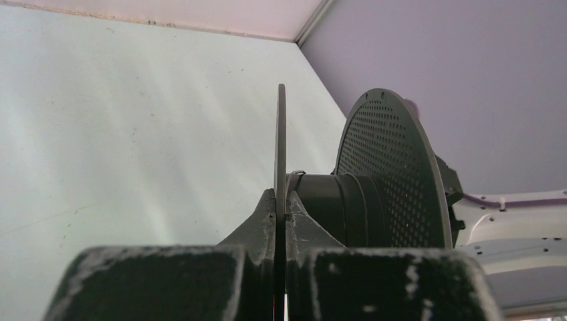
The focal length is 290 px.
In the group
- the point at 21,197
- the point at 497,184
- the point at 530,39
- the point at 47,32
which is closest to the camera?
the point at 21,197

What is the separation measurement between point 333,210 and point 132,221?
358 millimetres

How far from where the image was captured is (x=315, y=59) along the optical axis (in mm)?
1009

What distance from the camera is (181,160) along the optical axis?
0.51 m

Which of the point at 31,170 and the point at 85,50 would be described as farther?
the point at 85,50

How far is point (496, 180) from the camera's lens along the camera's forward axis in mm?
716

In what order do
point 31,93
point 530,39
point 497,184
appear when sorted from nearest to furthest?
1. point 31,93
2. point 530,39
3. point 497,184

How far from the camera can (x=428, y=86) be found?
0.78 m

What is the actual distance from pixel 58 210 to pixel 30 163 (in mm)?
77

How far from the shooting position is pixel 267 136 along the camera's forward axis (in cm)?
66.8

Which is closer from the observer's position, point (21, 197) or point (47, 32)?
point (21, 197)

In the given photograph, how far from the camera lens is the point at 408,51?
79.7 cm

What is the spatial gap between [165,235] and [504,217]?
0.48m

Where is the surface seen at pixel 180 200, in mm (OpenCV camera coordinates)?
(-174, 66, 473)

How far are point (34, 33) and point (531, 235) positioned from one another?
82.5 centimetres

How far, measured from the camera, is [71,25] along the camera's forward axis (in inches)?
21.00

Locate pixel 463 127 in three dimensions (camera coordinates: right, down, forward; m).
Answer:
(0.462, -0.087, 0.744)

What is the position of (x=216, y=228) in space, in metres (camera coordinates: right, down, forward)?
(-0.116, 0.114, 0.484)

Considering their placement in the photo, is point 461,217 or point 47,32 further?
point 47,32

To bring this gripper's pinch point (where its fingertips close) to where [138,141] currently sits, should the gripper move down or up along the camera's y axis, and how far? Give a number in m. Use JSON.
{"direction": "up", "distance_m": 0.052}

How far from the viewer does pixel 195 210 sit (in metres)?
0.48

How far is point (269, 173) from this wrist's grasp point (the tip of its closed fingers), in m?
0.46

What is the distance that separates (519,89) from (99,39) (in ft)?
2.96

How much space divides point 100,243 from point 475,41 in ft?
2.84

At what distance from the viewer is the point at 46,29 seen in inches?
19.71

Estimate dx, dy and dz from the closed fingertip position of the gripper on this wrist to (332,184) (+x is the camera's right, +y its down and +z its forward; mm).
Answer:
(31, -4, 30)

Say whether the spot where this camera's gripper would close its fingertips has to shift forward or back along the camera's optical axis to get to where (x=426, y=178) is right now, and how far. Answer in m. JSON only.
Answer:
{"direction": "back", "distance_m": 0.030}
